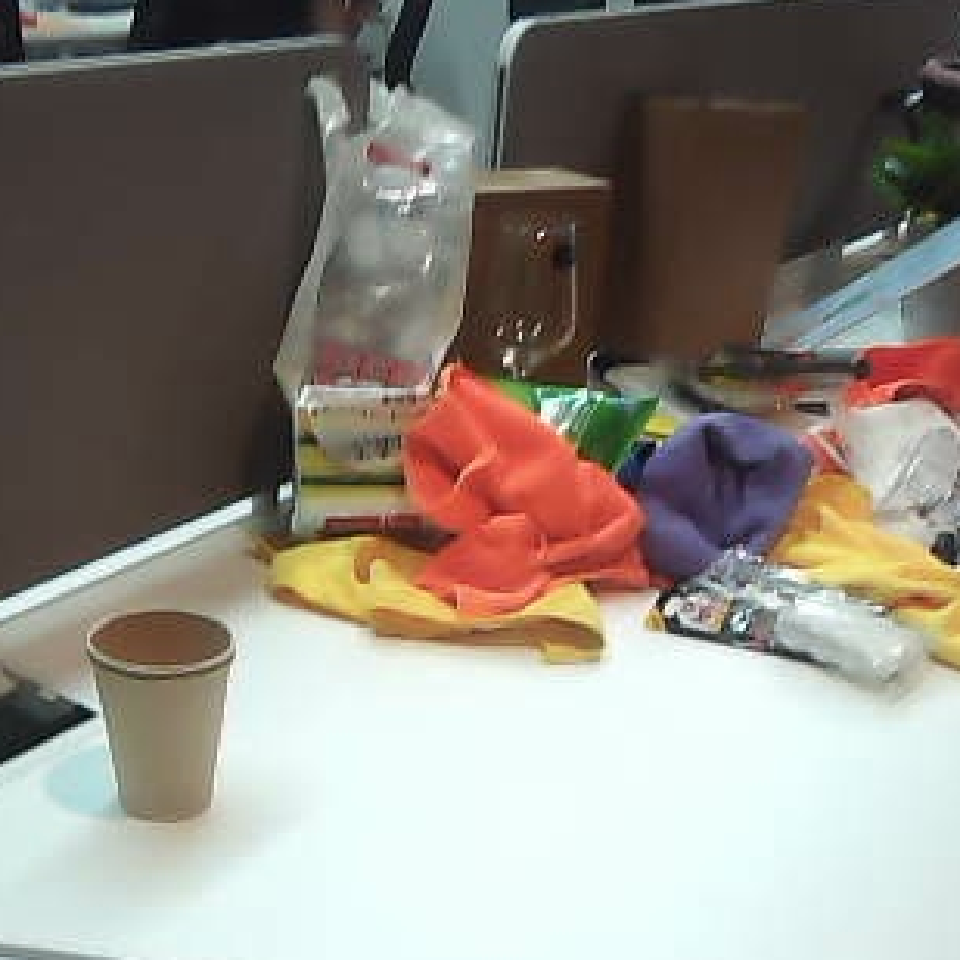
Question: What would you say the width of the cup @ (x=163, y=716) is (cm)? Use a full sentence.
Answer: The breadth of the cup @ (x=163, y=716) is about 6.5 cm.

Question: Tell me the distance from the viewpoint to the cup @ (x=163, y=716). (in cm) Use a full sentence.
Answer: The cup @ (x=163, y=716) lies at roughly 72.7 cm from the camera.

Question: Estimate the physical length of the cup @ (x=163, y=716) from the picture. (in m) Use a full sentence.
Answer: The maximum extent of the cup @ (x=163, y=716) is roughly 0.115 m.

